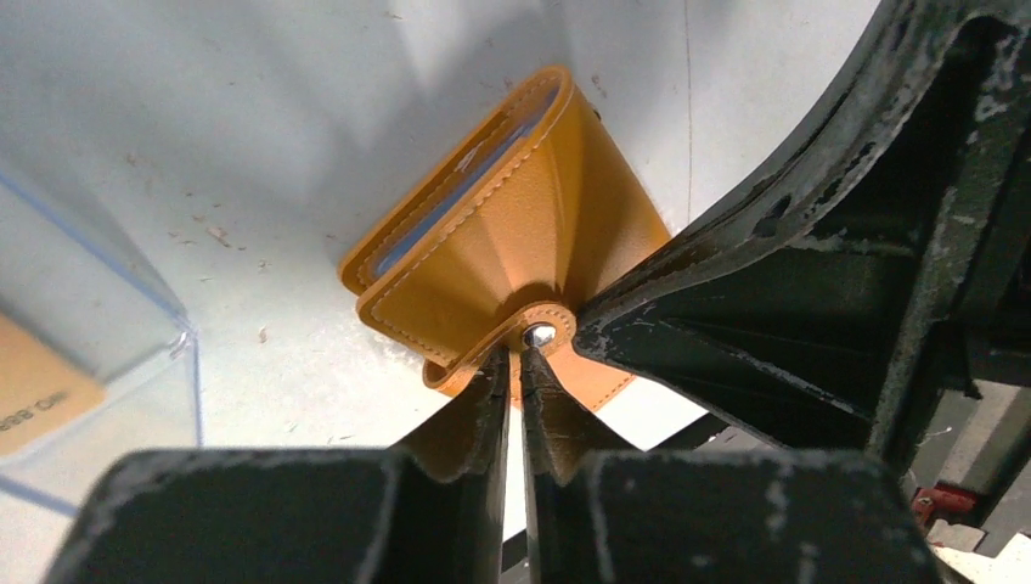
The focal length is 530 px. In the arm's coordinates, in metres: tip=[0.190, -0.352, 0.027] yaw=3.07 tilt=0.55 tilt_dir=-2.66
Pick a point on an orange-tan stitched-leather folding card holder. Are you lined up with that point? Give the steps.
Orange-tan stitched-leather folding card holder: pixel (528, 222)
Going straight down, the gripper lands at: (485, 323)
Error right in the picture ≈ 0.006 m
Error up in the picture ≈ 0.041 m
Picture right, in the arm's axes = (cos(yaw), sin(yaw)) = (cos(3.07), sin(3.07)) = (-0.997, 0.072)
Picture up, in the arm's axes = (-sin(yaw), cos(yaw)) = (-0.072, -0.997)
Move = error right * picture right + error up * picture up = 0.006 * (-0.997, 0.072) + 0.041 * (-0.072, -0.997) = (-0.009, -0.040) m
Target = tip + move = (0.190, -0.352) + (-0.009, -0.040) = (0.181, -0.392) m
Distance to move = sqrt((-0.009)^2 + (-0.040)^2) = 0.041 m
Lined up (within 0.02 m)? 0.041 >= 0.02, so no
